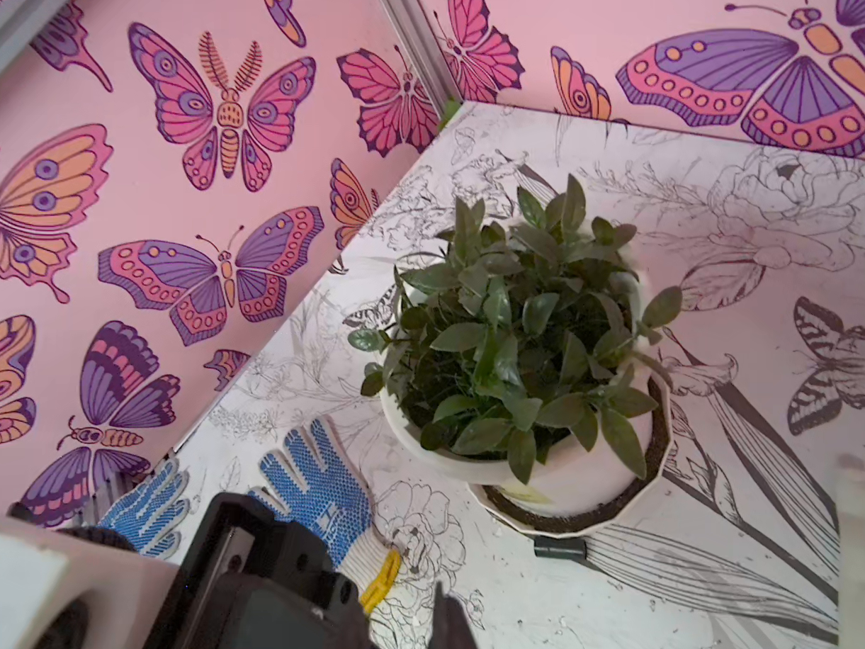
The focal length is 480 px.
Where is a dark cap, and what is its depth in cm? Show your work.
Position in the image: (560, 547)
Endpoints: (534, 548), (587, 550)
Size in pixels = √((587 - 534)² + (550 - 548)²) = 53 px
Physical size ≈ 3.5 cm
Distance = focal length · physical size / size in pixels = 480 · 3.5 / 53 = 31.7 cm
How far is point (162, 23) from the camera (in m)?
0.52
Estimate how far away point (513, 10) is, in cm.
52.6
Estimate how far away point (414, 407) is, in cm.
29.3
